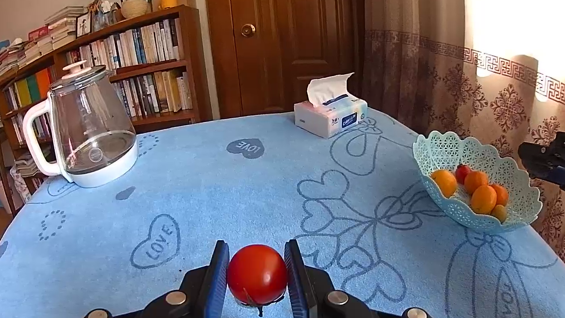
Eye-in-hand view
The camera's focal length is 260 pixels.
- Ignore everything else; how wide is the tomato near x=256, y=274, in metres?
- ~0.027 metres
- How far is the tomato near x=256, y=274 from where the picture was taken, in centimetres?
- ~10.1 centimetres
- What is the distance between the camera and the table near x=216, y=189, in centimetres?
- ~35.4 centimetres
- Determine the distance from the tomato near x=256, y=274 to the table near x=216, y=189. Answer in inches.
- ~10.3 inches
